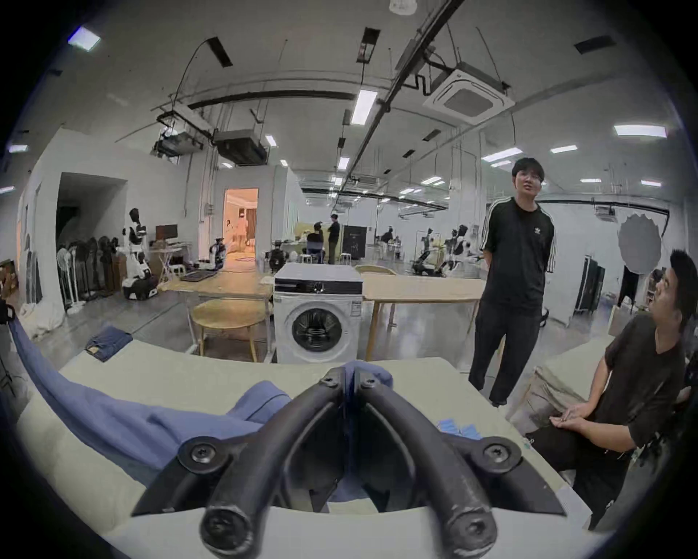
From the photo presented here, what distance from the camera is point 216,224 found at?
5.348 metres

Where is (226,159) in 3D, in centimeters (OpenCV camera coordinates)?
(-391.8, -383.7, 512.7)

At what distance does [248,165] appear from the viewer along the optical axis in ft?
16.904

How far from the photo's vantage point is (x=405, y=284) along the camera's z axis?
1.824 m

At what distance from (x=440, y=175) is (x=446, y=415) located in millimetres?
8156

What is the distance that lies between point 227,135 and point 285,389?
5486 millimetres

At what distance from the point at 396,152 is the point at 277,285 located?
9027 millimetres

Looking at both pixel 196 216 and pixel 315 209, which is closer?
pixel 196 216

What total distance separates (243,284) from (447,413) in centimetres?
148.8

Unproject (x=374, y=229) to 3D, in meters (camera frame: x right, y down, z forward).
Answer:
(1.005, -1.923, 7.779)

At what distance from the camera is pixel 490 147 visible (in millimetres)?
5029

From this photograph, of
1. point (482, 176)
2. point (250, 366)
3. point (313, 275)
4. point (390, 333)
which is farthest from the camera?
point (482, 176)

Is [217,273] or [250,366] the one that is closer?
[250,366]

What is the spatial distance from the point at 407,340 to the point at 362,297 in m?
1.348

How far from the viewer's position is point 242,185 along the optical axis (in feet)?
17.263

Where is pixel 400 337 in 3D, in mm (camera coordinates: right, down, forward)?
(649, 721, 2470)

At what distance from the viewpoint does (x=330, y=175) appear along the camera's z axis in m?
7.856

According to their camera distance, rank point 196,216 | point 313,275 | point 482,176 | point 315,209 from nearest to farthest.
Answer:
point 313,275, point 196,216, point 482,176, point 315,209

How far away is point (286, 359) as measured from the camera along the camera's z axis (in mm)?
1372

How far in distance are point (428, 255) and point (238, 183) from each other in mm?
6289

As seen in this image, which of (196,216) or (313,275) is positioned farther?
(196,216)

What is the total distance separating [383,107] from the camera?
2900 millimetres

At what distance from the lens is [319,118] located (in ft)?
18.440
